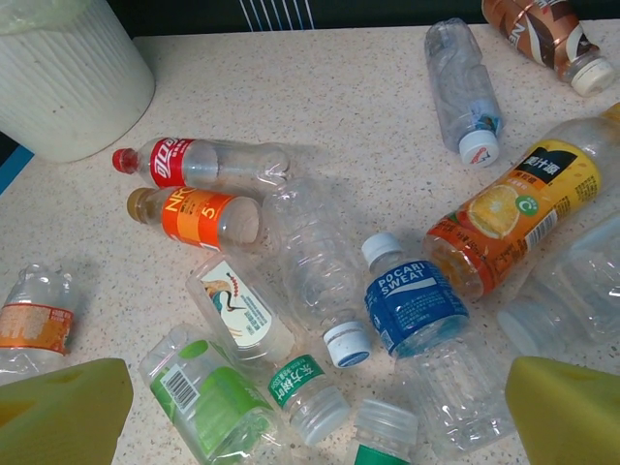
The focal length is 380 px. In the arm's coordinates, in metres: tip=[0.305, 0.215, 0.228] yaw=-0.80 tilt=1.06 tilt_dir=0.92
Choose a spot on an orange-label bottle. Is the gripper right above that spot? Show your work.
Orange-label bottle: pixel (502, 223)
Where the gripper would land: (389, 441)
Error right in the image ≈ 0.097 m
Error up in the image ≈ 0.132 m
Image right, in the arm's axes = (cos(yaw), sin(yaw)) = (cos(-0.80), sin(-0.80)) = (0.697, -0.717)
Image up, in the arm's axes = (-sin(yaw), cos(yaw)) = (0.717, 0.697)
Move = error right * image right + error up * image up = 0.097 * (0.697, -0.717) + 0.132 * (0.717, 0.697) = (0.162, 0.022) m
Goal = tip + move = (0.305, 0.215) + (0.162, 0.022) = (0.467, 0.237) m
Distance to move = sqrt(0.162^2 + 0.022^2) = 0.163 m
Lined up (within 0.02 m)? 0.163 >= 0.02, so no
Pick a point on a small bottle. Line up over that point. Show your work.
Small bottle: pixel (466, 102)
Where the gripper would land: (389, 441)
Error right in the image ≈ 0.104 m
Error up in the image ≈ 0.270 m
Image right, in the arm's axes = (cos(yaw), sin(yaw)) = (cos(-0.80), sin(-0.80)) = (0.697, -0.717)
Image up, in the arm's axes = (-sin(yaw), cos(yaw)) = (0.717, 0.697)
Move = error right * image right + error up * image up = 0.104 * (0.697, -0.717) + 0.270 * (0.717, 0.697) = (0.266, 0.114) m
Goal = tip + move = (0.305, 0.215) + (0.266, 0.114) = (0.571, 0.329) m
Distance to move = sqrt(0.266^2 + 0.114^2) = 0.289 m
Already lined up (within 0.02 m)? 0.289 >= 0.02, so no
